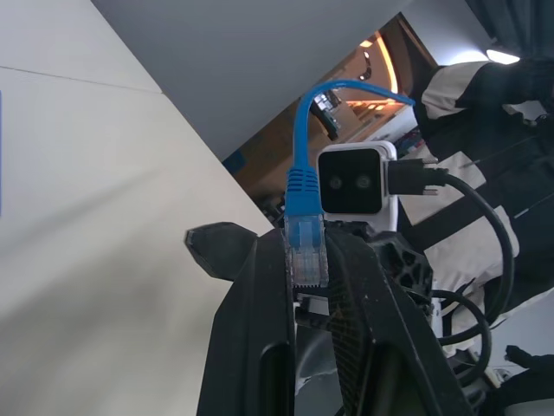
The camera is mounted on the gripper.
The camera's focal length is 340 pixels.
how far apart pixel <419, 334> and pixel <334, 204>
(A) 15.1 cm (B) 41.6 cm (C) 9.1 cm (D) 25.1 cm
(A) 15.1 cm
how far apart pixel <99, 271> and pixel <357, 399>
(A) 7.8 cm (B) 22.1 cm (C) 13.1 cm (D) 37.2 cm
(B) 22.1 cm
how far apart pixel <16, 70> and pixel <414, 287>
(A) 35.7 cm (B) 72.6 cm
(A) 35.7 cm
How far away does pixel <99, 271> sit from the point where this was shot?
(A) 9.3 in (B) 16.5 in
(A) 9.3 in
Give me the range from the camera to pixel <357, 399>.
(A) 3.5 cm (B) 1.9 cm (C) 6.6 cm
(C) 6.6 cm
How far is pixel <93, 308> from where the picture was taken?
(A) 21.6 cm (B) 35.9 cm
(A) 21.6 cm
